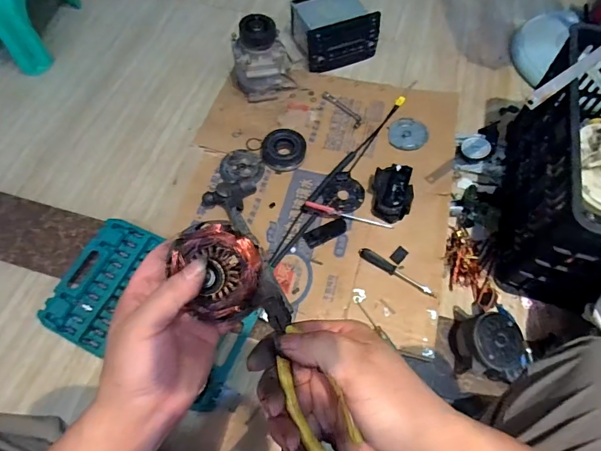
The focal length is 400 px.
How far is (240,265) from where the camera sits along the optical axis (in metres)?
0.300

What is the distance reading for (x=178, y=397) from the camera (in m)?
0.279

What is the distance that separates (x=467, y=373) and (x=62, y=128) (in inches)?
44.68

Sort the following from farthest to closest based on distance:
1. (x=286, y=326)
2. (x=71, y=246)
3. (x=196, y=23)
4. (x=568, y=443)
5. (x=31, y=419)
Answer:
(x=196, y=23)
(x=71, y=246)
(x=31, y=419)
(x=568, y=443)
(x=286, y=326)

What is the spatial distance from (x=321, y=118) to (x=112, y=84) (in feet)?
2.023

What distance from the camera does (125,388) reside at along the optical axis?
254 millimetres

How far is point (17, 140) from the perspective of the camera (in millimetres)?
1045

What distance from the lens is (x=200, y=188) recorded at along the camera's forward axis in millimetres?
953

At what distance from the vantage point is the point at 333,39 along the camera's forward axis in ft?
3.587

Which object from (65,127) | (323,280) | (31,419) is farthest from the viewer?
(65,127)

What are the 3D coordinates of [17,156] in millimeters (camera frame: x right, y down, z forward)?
(-728, -177, 1020)

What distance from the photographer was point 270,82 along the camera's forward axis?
106.3cm

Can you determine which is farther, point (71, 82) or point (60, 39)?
point (60, 39)

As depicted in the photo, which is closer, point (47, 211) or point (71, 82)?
point (47, 211)

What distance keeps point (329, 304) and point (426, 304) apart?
0.636ft

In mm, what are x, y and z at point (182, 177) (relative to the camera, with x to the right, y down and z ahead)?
(-288, -117, 964)

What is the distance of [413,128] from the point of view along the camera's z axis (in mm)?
1019

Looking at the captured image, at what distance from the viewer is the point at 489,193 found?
93.9 centimetres

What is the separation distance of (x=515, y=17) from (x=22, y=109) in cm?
153.5

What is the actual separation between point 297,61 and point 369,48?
21.5cm

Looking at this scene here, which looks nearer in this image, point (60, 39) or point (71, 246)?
point (71, 246)

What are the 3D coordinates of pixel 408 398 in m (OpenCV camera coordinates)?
(0.061, 0.098, 0.224)

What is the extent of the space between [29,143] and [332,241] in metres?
0.840
